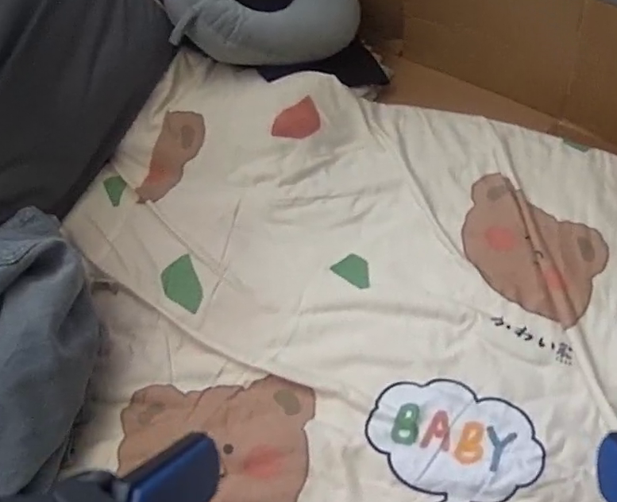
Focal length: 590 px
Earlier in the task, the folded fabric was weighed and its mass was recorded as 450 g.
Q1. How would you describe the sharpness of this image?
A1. The image is slightly soft, although the printed designs remain clearly recognisable.

Q2. I'd like the distance from the camera to the spot at column 427, row 70. Answer in centimetres. Round it. Digits only.
A2. 89

Q3. Where along the depth axis is the spot at column 188, row 53, counting from the camera? Answer in centimetres. Round it. Digits only.
A3. 82

Q4. Identify whichever of the blanket at pixel column 413, row 249 and the spot at column 315, row 65 lies farther from the camera.
A4. spot at column 315, row 65

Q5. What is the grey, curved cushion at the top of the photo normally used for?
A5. It is normally used to support the neck while resting or travelling.

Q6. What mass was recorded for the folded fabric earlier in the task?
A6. 450 g

Q7. Note to self: check how much farther the spot at column 141, row 203 is from the camera than the spot at column 169, row 420. Answer in centimetres. Round it. Digits only.
A7. 17

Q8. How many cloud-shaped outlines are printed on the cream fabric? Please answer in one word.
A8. One

